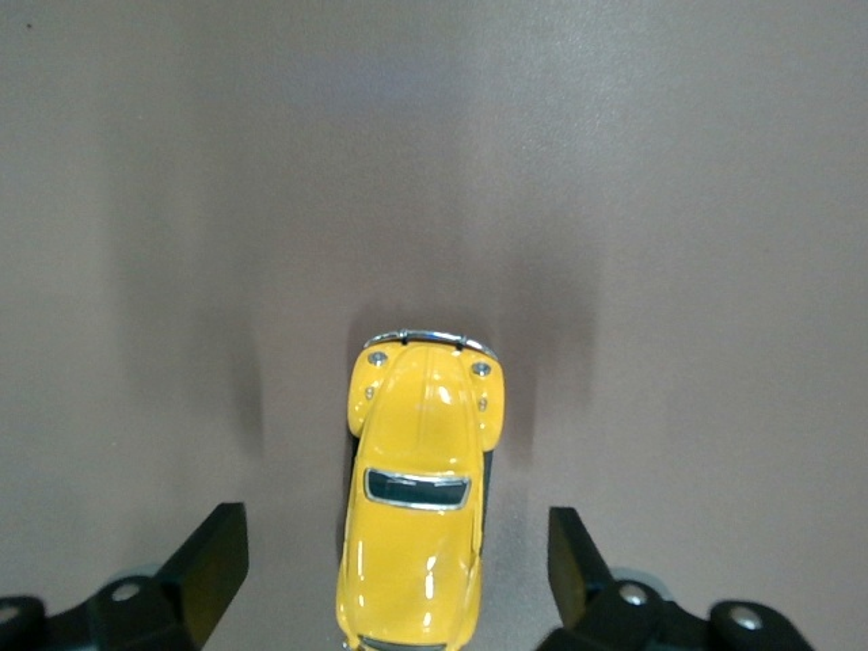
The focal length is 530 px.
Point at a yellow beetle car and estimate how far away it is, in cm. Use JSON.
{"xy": [418, 503], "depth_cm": 14.5}
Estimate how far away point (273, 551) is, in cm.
18.1
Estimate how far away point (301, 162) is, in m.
0.16
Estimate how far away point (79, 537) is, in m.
0.18
